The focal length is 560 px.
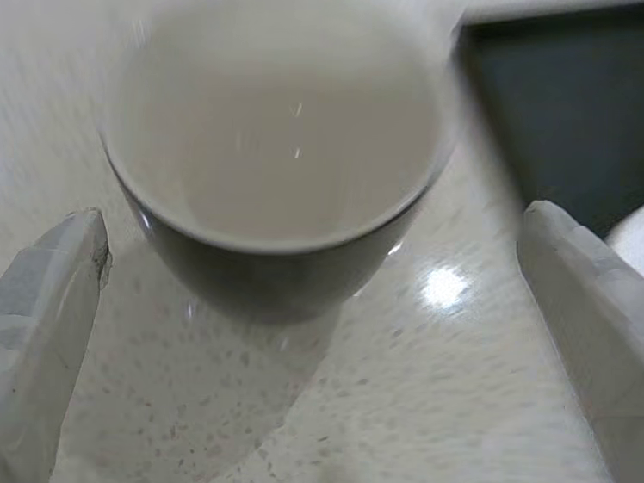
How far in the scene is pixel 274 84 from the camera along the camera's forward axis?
171 millimetres

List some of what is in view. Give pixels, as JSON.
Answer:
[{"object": "mug", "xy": [270, 136]}]

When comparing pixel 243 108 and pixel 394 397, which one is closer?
pixel 243 108

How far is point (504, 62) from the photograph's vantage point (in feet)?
1.002

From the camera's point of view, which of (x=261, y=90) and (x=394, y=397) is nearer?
(x=261, y=90)

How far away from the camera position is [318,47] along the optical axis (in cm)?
17.3

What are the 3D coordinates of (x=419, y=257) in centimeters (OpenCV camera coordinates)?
(4.2, 0.7, 25.3)

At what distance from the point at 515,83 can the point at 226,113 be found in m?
0.187

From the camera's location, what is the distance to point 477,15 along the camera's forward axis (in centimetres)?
32.7

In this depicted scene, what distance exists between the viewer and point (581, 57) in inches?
12.21

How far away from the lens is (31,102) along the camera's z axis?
0.281 m

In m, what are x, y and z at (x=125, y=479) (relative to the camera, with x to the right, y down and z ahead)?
(-0.073, 0.088, 0.199)

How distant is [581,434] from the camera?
0.221 metres

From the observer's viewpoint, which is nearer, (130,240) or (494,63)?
(130,240)

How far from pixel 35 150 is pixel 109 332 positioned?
108 mm

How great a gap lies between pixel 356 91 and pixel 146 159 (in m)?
0.064

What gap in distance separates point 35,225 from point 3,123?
0.222 feet

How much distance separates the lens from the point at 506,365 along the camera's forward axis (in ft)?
0.762
